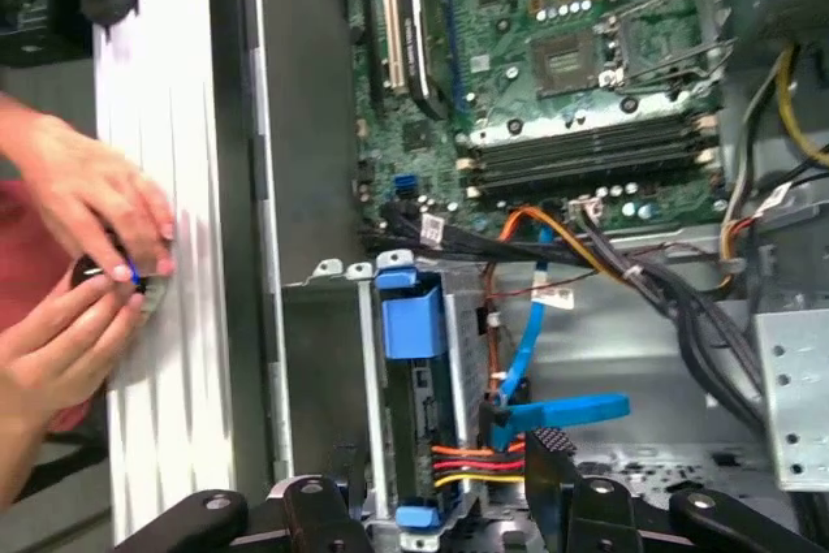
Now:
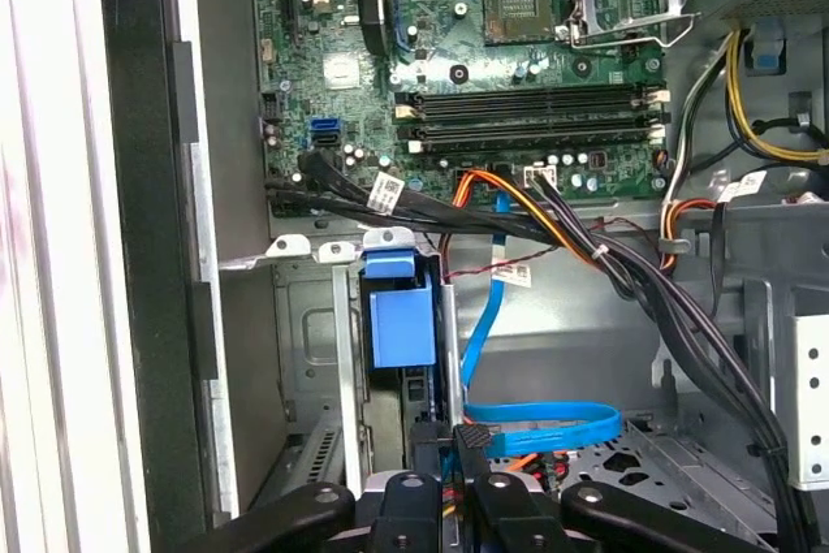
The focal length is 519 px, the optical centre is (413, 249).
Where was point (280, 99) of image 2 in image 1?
[371, 164]
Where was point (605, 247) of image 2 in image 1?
[638, 268]
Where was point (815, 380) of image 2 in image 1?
[783, 377]
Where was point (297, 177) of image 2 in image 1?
[383, 225]
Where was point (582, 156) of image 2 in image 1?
[631, 186]
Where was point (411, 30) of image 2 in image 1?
[470, 96]
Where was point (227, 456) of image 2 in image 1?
[284, 418]
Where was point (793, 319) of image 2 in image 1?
[758, 318]
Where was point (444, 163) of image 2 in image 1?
[502, 204]
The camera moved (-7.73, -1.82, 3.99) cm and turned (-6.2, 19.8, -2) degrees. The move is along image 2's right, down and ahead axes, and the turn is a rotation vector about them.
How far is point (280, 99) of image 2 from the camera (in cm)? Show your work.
Match in image 1: (371, 164)
Lens distortion: small
With the camera's turn undone = (371, 164) rotated by (6.2, -19.8, 2) degrees = (178, 88)
Disparity in x = 178 - 280 = -102 px
Pixels from centre = 178 - 413 = -235 px
Depth = (focal length * move right - pixels from centre * move ahead) / disparity = (519 * (-7.73) - (-235) * 3.99) / (-102) = (-4011.87 - (-937.65)) / (-102) = -3074.22 / (-102) = 30.1 cm
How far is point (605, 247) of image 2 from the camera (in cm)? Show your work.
Match in image 1: (638, 268)
Lens distortion: small
With the camera's turn undone = (638, 268) rotated by (6.2, -19.8, 2) degrees = (446, 216)
Disparity in x = 446 - 605 = -159 px
Pixels from centre = 446 - 413 = 33 px
Depth = (focal length * move right - pixels from centre * move ahead) / disparity = (519 * (-7.73) - 33 * 3.99) / (-159) = (-4011.87 - 131.67) / (-159) = -4143.54 / (-159) = 26.1 cm
